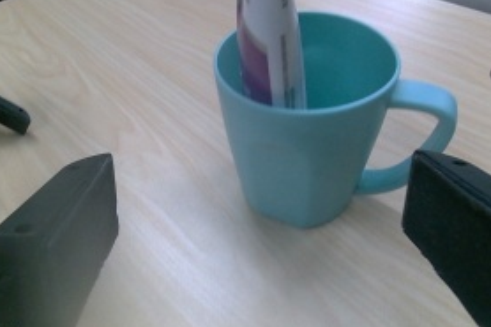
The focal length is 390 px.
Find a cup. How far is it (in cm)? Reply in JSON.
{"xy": [301, 149], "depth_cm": 17.6}
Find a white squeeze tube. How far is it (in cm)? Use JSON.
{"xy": [267, 30], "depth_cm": 14.0}
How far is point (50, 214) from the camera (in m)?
0.070
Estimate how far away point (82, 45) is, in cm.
42.3
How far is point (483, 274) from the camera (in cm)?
7.3
